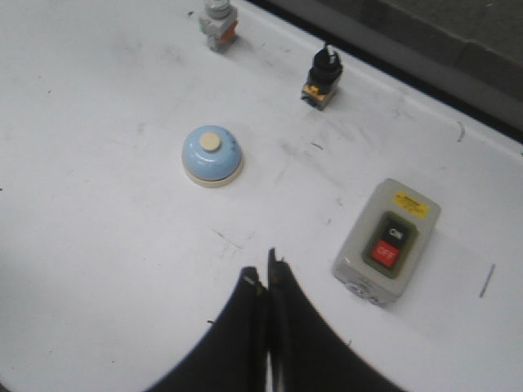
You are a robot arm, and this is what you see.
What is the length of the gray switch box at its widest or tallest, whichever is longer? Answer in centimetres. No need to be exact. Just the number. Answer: 11
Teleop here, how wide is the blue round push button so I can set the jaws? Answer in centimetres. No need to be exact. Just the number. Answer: 6
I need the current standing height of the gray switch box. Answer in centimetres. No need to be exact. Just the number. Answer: 5
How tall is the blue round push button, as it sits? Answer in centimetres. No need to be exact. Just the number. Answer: 4
